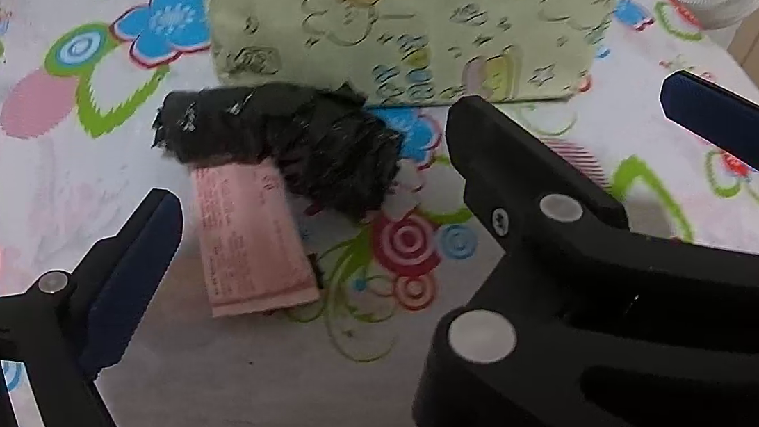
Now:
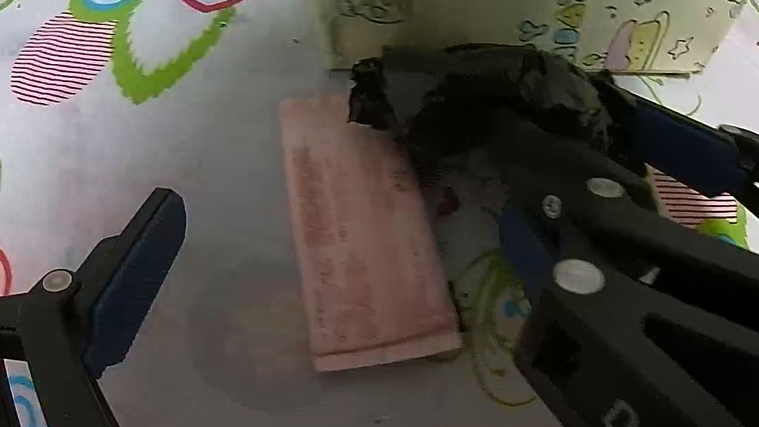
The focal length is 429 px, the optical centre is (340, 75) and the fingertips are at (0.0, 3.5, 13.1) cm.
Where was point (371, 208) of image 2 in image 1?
[248, 202]
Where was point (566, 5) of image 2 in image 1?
[410, 51]
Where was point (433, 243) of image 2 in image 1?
[294, 224]
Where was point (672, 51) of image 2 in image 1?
[534, 79]
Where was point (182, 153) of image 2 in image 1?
[125, 171]
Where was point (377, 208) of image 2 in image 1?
[252, 202]
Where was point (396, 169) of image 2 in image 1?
[267, 175]
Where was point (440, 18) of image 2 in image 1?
[304, 68]
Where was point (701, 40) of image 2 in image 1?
[564, 67]
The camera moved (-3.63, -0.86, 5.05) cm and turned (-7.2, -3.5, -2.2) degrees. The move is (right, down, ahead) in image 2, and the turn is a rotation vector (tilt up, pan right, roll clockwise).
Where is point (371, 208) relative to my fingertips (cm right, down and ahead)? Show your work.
Same point in image 1: (248, 202)
Lens distortion: small
Corrected for the turn = (248, 202) rotated by (7.2, 3.5, 2.2) degrees = (274, 141)
Disparity in x = 274 - 371 = -97 px
Pixels from centre = 274 - 340 = -66 px
Depth = (focal length × move right - pixels from centre × move ahead) / disparity = (429 × (-3.63) - (-66) × 5.05) / (-97) = (-1557.27 - (-333.3)) / (-97) = -1223.97 / (-97) = 12.6 cm
Right of the camera ≈ 0.9 cm
Down from the camera ≈ 4.1 cm
Offset = (right, down, depth) - fingertips = (0.9, 4.1, 12.6) - (0.0, 3.5, 13.1) = (0.9, 0.6, -0.5) cm
Is that point where the fingertips would close? yes
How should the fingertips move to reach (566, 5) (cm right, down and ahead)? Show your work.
Same point in image 1: (410, 51)
Lens distortion: too large to triangulate
Estimated depth ≈ 13.4 cm
Right of the camera ≈ 7.9 cm
Down from the camera ≈ -2.4 cm
Offset = (right, down, depth) - fingertips = (7.9, -2.4, 13.4) - (0.0, 3.5, 13.1) = (7.9, -5.9, 0.3) cm
Is that point where the fingertips would close? no
